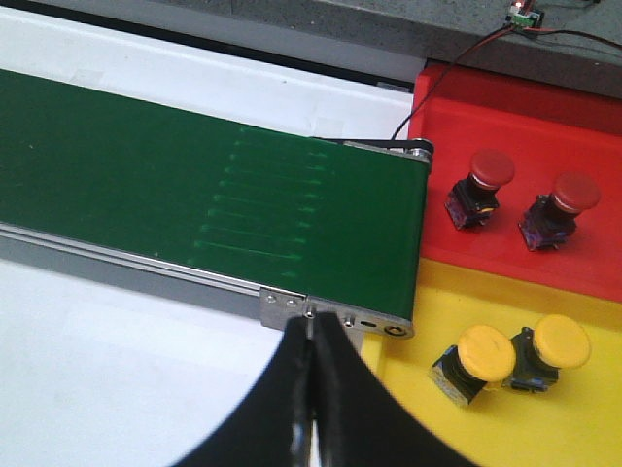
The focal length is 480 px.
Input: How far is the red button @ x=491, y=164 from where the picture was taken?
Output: Approximately 16.1 inches.
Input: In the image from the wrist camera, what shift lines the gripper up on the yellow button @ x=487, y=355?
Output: 4.5 inches right / 4.8 inches down.
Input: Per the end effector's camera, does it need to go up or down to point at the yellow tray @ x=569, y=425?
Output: Down.
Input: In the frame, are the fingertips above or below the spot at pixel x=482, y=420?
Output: Above.
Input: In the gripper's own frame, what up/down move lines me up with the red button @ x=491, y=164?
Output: 1.0 inches down.
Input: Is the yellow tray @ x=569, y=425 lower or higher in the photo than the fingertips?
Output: Lower.
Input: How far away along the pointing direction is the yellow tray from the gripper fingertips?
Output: Approximately 7.7 inches.
